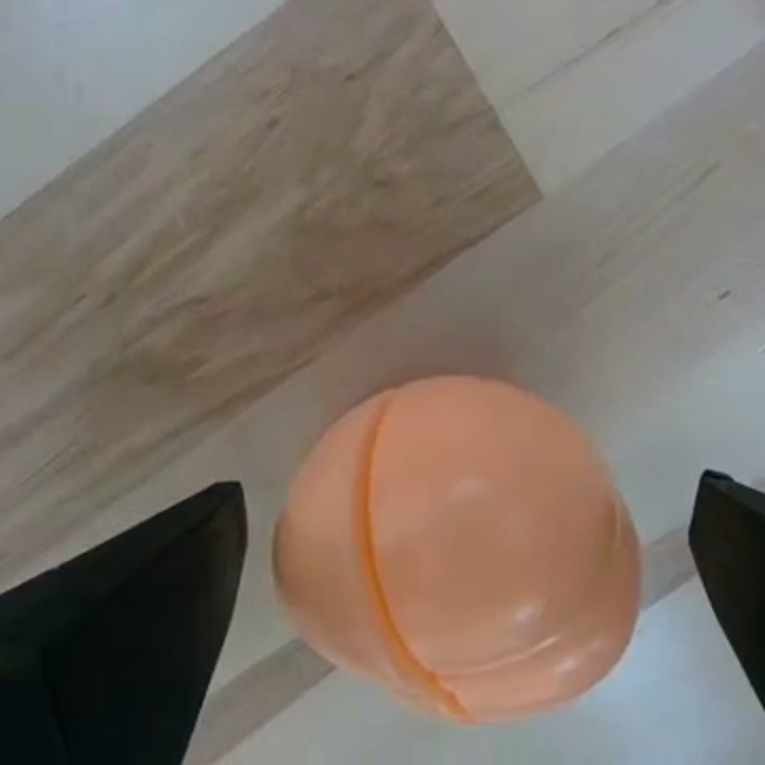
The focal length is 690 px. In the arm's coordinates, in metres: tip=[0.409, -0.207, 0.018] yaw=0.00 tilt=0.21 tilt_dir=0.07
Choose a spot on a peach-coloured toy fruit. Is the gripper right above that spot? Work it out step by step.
Peach-coloured toy fruit: pixel (457, 540)
Spot straight below the gripper: (463, 509)
Error right in the picture ≈ -0.008 m
Error up in the picture ≈ 0.008 m (measured parallel to the ground, though from here the point appears below the landing spot)
Picture right, in the arm's axes = (cos(yaw), sin(yaw)) = (cos(0.00), sin(0.00)) = (1.000, 0.000)
Picture up, in the arm's axes = (-sin(yaw), cos(yaw)) = (0.000, 1.000)
Move = error right × picture right + error up × picture up = -0.008 × (1.000, 0.000) + 0.008 × (0.000, 1.000) = (-0.008, 0.008) m
Goal = tip + move = (0.409, -0.207) + (-0.008, 0.008) = (0.401, -0.199) m
Length of the move = √((-0.008)² + 0.008²) = 0.011 m
Lined up (within 0.02 m)? 0.011 < 0.02, so yes
